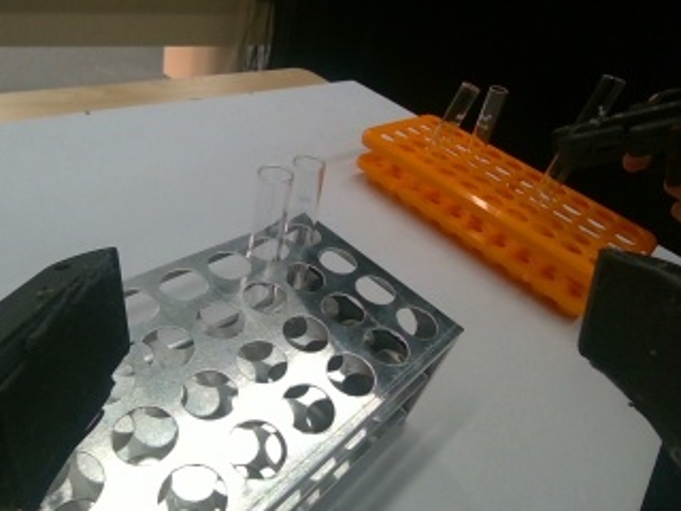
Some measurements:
(1) Estimate the distance from the camera to the spot at pixel column 616, row 456. (Unit: inches) Just the number.
Solution: 10.9
(2) The spot at pixel column 669, row 96 — depth? (Unit: inches) Just the number.
Solution: 14.0
(3) which one is more distant the spot at pixel column 26, row 103 or the spot at pixel column 124, row 171
Solution: spot at pixel column 26, row 103
(4) Quick one: depth of the spot at pixel column 271, row 111? (Unit: inches) Just the number.
Solution: 20.6
